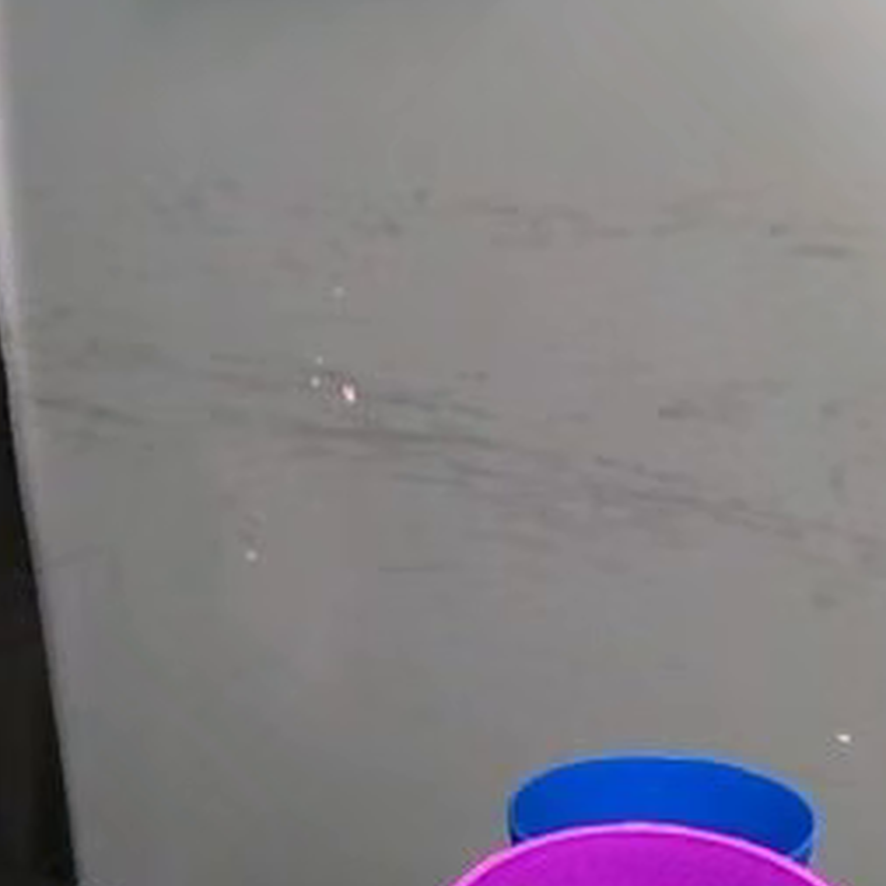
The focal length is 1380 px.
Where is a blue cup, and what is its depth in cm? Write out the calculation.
Position in the image: (691, 793)
Edge pixels: (517, 792), (814, 814)
Apparent size = √((814 − 517)² + (814 − 792)²) = 298 px
Actual size ≈ 6.3 cm
Depth = focal length × actual size ÷ apparent size = 1380 × 6.3 ÷ 298 = 29.2 cm
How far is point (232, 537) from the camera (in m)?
0.906
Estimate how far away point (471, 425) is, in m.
0.779
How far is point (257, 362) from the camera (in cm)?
86.1
